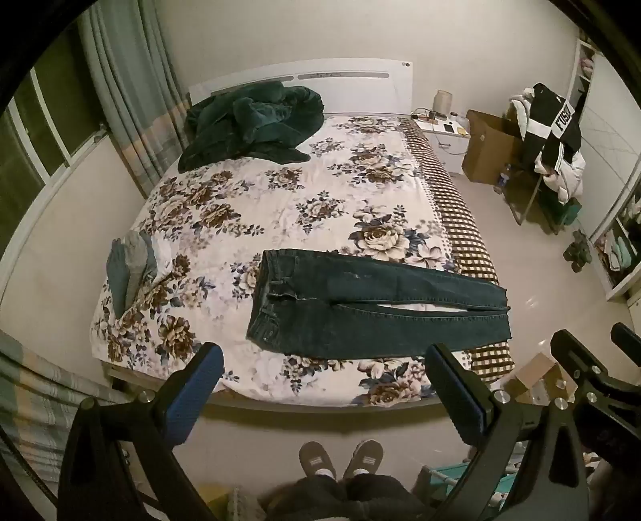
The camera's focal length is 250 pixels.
distance camera the spot at column 203, row 141

roughly 47.6 in

please estimate depth for the spot at column 271, row 234

roughly 36.0 in

Need the farther of the spot at column 230, row 92 and the spot at column 282, row 372 from the camera.

the spot at column 230, row 92

Figure out whether the spot at column 169, row 146 or the spot at column 214, row 299 is nearer the camera.

the spot at column 214, row 299

